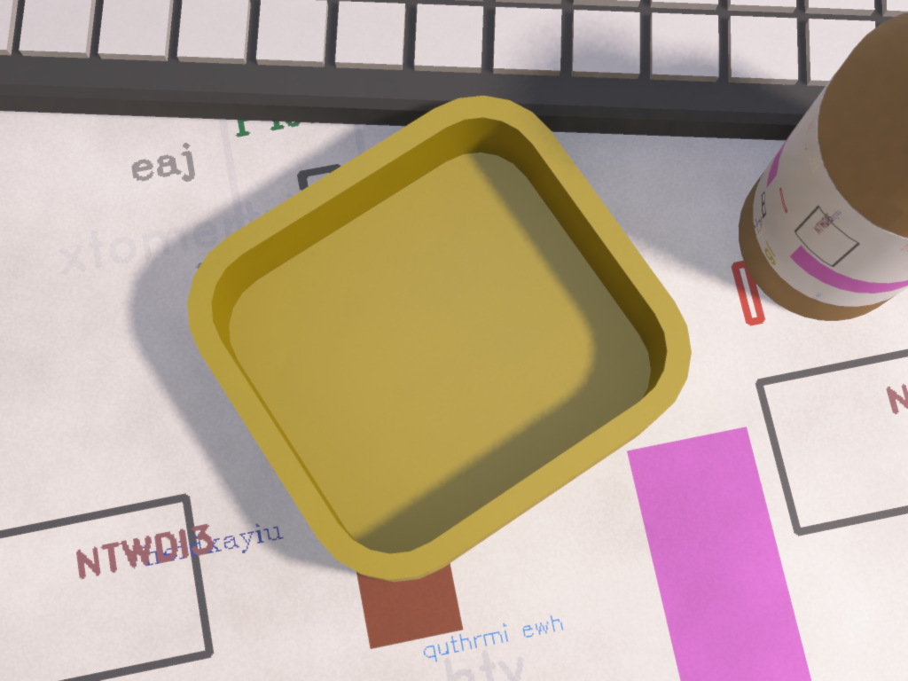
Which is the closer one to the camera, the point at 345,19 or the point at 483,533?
the point at 483,533

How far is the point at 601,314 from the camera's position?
28.8cm

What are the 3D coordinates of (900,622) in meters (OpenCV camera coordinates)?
(0.103, 0.065, 0.276)

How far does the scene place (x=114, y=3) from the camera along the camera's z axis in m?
0.290

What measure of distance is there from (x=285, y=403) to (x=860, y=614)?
0.467ft

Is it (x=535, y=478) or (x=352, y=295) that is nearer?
(x=535, y=478)

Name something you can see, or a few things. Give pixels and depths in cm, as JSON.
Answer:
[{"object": "tray", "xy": [438, 336], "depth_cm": 28.7}]

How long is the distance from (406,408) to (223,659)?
71 mm

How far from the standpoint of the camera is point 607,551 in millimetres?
279

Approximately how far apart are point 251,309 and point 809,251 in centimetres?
12.9

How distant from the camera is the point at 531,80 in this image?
29.0 cm

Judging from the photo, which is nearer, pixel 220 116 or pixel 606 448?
pixel 606 448

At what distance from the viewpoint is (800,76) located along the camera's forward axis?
290 millimetres

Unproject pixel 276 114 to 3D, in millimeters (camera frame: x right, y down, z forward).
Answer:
(-44, -56, 296)

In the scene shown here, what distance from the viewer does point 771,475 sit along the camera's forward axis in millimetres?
283

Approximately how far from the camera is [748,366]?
0.289 metres

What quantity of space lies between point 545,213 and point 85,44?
118 millimetres

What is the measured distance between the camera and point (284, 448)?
259 millimetres
